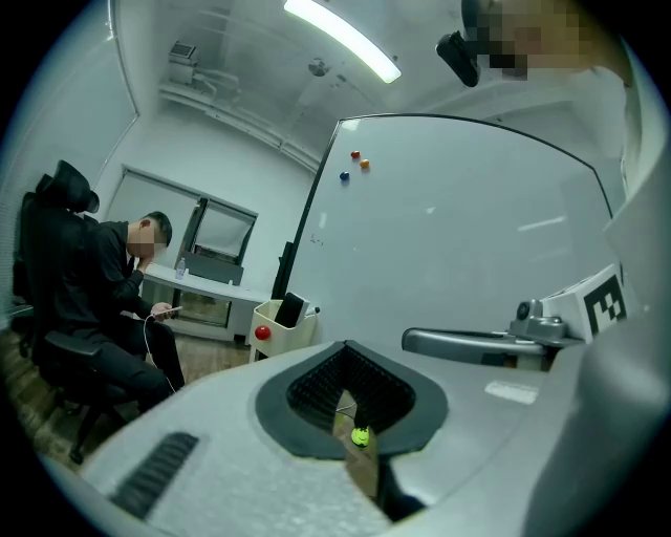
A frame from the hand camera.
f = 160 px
How far does the spot at pixel column 215, row 273 lie from the point of view of this shot? -> 1.66 m
Does the spot at pixel column 333, row 315 sit beyond the 0.84 m mark from the camera? Return a boolean. -> false
Estimate the true distance between the spot at pixel column 208, row 209 and the spot at pixel column 333, row 315. -> 2.42 m
please estimate depth for the spot at pixel column 204, row 344 -> 1.44 m
